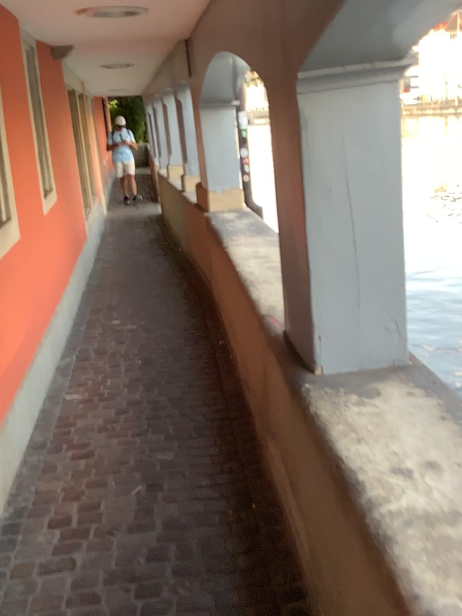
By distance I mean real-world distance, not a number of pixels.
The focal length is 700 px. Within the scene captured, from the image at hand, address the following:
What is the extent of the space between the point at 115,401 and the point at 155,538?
1395 millimetres

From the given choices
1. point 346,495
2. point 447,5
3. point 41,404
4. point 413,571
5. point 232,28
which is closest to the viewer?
point 413,571

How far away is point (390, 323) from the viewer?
2.14 m

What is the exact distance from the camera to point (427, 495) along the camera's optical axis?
143 cm

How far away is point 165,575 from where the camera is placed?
88.9 inches

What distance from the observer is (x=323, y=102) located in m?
1.94

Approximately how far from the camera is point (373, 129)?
1972 millimetres

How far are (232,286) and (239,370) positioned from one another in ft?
2.17

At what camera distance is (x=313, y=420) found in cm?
184

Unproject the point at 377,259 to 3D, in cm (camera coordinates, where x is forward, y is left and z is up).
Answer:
(207, -43, 14)

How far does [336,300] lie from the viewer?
208 centimetres

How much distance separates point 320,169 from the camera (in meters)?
1.98

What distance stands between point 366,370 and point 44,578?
4.08 ft

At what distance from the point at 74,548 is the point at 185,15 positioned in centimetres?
288

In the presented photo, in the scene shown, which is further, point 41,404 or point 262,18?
point 41,404

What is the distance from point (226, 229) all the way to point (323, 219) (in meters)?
2.83

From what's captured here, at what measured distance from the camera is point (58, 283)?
16.6ft

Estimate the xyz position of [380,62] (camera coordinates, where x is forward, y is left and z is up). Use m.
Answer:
(1.83, -0.39, 0.64)

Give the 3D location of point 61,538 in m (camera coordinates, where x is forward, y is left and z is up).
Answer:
(2.51, 0.60, -0.82)

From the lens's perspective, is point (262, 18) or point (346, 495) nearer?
point (346, 495)

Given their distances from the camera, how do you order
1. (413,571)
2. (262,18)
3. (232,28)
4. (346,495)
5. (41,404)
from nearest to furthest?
(413,571), (346,495), (262,18), (232,28), (41,404)

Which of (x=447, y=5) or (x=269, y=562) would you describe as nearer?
(x=447, y=5)

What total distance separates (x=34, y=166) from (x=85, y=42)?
1.16m
